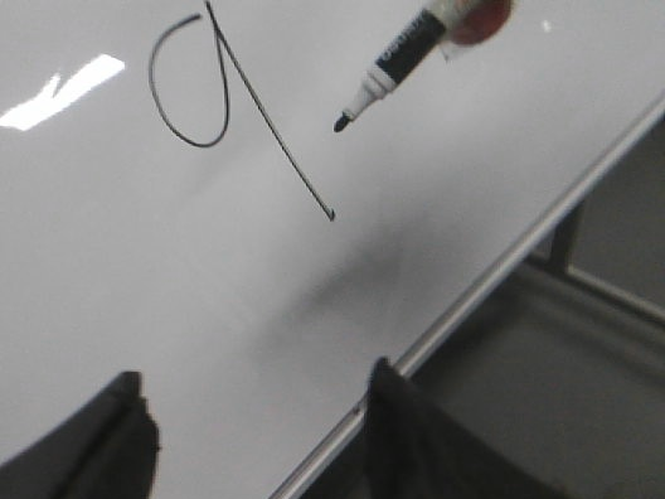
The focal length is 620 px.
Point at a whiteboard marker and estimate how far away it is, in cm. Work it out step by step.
Pixel: (389, 68)
Edge pixels: (389, 46), (412, 69)
Size in pixels = sqrt((412 - 389)**2 + (69 - 46)**2) = 33 px
True size ~ 1.4 cm
Distance = focal length * true size / size in pixels = 620 * 1.4 / 33 = 26.3 cm
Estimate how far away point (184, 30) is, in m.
0.364
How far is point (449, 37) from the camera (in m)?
0.250
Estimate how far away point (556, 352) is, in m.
1.192
